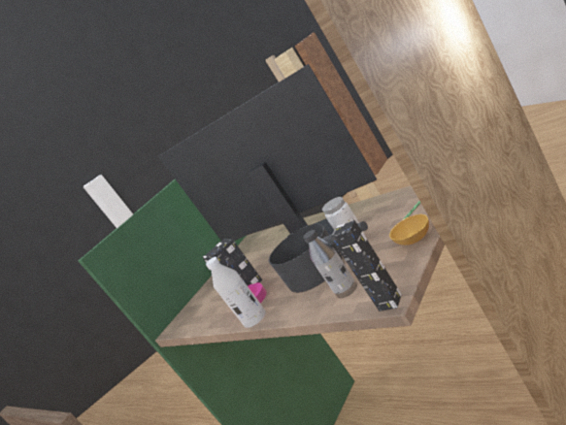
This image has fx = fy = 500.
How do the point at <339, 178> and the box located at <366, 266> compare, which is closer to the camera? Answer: I'd say the box located at <366, 266>.
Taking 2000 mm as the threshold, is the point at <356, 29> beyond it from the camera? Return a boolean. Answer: False
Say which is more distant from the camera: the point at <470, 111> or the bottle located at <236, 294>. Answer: The bottle located at <236, 294> is further.
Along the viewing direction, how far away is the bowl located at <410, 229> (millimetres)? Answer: I'd say 1191 mm.
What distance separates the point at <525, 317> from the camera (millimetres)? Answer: It's about 900 mm away.
